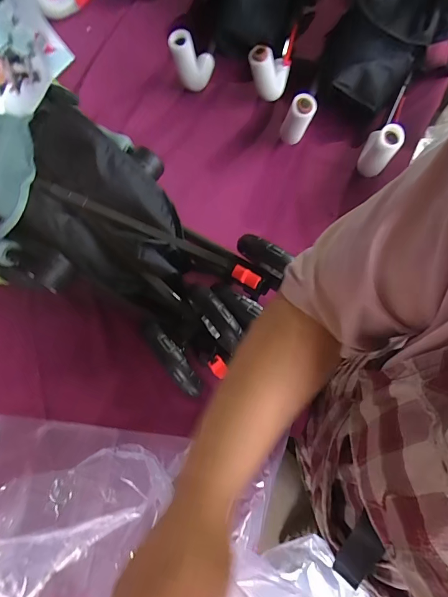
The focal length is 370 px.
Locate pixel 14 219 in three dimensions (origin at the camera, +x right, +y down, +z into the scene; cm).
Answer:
(-28.1, -10.6, 49.0)

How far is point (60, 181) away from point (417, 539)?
58.3cm

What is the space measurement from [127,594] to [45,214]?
452 mm

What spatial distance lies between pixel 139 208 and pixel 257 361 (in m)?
0.348

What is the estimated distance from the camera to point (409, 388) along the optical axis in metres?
0.226

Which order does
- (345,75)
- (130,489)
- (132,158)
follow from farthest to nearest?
(345,75), (132,158), (130,489)

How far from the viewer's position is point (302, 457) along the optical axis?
742 millimetres

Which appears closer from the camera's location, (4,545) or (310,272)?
(310,272)

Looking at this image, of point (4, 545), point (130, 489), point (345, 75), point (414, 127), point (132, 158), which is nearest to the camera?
point (4, 545)

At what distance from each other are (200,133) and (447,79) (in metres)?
0.694

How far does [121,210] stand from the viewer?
54.9 cm

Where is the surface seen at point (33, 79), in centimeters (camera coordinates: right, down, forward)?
(-25.0, -28.8, 48.1)

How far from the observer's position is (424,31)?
0.803 metres

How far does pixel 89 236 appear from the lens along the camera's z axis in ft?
1.796

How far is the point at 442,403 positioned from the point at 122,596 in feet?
0.757

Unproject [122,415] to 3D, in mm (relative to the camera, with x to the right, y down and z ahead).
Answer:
(-156, 181, 564)

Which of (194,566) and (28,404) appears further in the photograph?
(28,404)

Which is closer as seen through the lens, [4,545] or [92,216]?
[4,545]

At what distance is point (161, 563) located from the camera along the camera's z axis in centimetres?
23.9

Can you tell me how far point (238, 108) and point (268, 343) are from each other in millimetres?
686

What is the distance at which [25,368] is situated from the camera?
581mm

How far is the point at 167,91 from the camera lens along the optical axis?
817 millimetres

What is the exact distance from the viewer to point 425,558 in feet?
0.688
